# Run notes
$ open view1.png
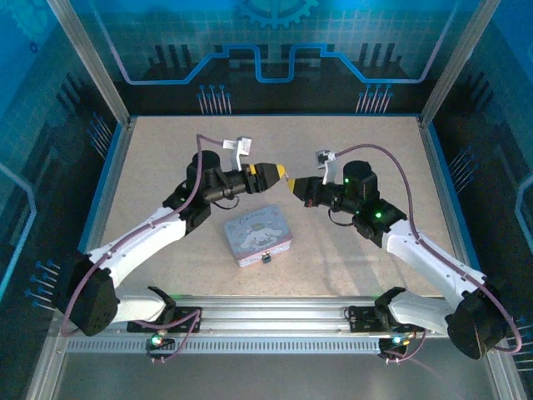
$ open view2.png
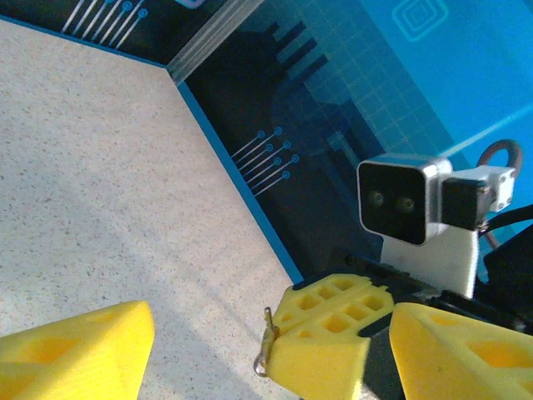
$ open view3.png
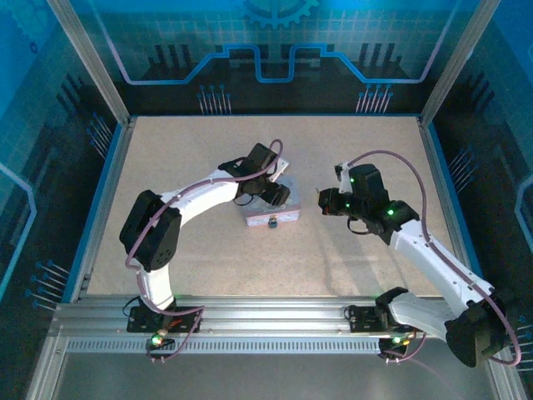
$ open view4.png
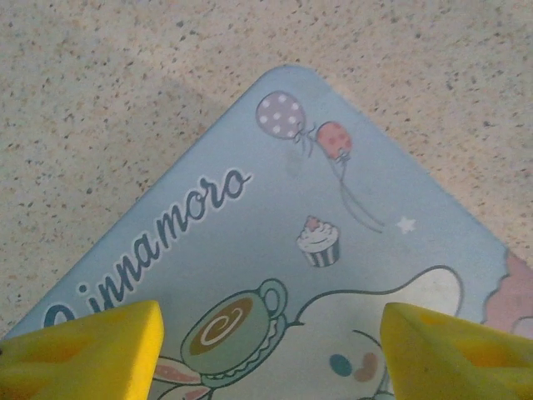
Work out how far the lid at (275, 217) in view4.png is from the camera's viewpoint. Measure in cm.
approx. 10.5 centimetres
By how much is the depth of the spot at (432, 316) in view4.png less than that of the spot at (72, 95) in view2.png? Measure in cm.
39.9 centimetres
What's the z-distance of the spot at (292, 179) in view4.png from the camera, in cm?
approx. 10.7 centimetres
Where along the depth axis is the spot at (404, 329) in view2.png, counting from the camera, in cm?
approx. 8.5 centimetres
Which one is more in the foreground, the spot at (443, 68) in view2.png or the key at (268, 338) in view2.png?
the key at (268, 338) in view2.png
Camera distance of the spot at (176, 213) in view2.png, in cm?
approx. 52.4 centimetres
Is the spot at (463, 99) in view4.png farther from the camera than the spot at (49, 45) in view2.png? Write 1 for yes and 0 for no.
0
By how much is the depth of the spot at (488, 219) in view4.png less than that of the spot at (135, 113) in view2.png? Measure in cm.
38.6 centimetres
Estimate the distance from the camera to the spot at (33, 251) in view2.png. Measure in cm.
approx. 32.8 centimetres
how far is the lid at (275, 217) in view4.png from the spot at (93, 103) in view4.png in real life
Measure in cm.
approx. 14.1 centimetres
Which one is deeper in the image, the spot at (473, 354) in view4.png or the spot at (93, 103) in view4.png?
the spot at (93, 103) in view4.png
